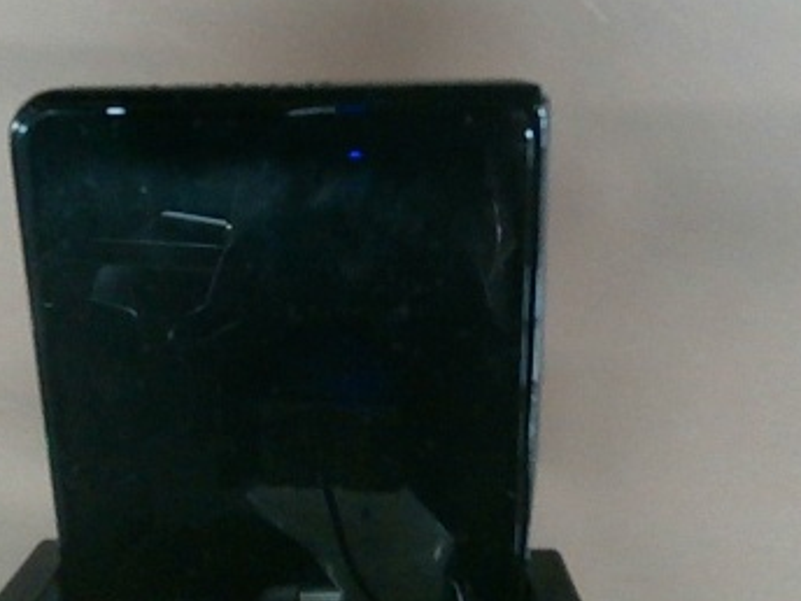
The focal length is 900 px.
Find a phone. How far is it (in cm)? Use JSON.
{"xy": [285, 278], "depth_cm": 12.0}
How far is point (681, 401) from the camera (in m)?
0.22
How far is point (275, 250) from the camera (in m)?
0.12
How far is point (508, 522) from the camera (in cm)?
13.0
